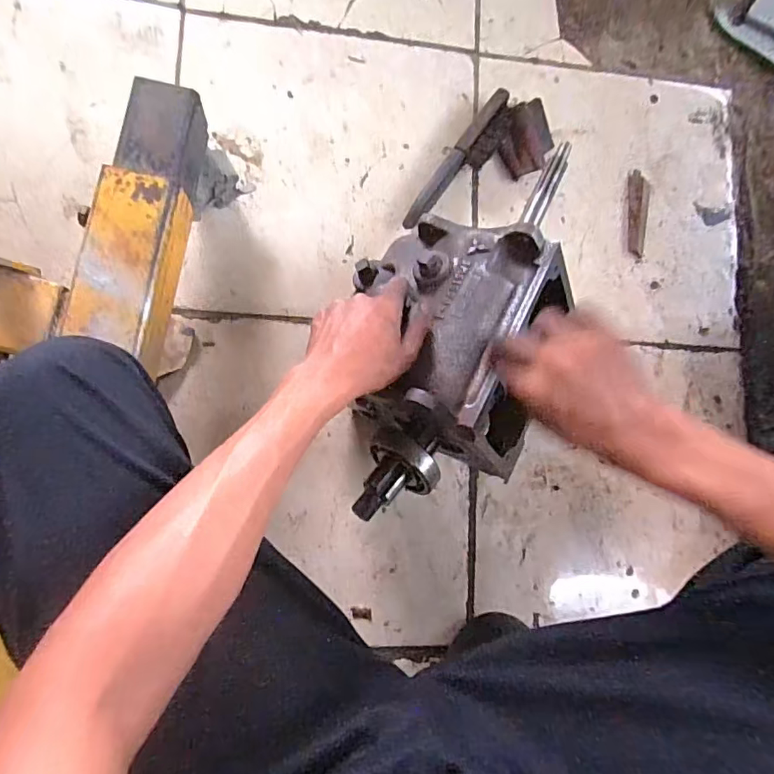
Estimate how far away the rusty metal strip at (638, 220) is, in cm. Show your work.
Endpoints: (638, 169), (638, 260)
Physical span ≈ 12.7 cm
Span in the image = 260 − 169 = 91 px
Focal length ≈ 510 px
Distance from the camera = focal length × physical span ÷ span in the image = 510 × 12.7 ÷ 91 = 71.2 cm
